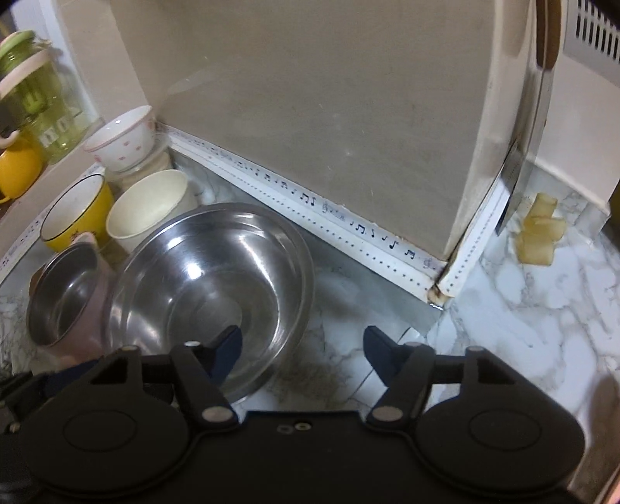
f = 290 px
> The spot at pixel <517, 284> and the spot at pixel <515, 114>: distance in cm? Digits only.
15.8
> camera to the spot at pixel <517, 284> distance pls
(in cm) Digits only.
22.4
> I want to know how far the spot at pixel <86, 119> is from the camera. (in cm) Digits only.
36.5
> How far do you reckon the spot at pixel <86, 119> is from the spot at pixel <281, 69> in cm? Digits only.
46.1
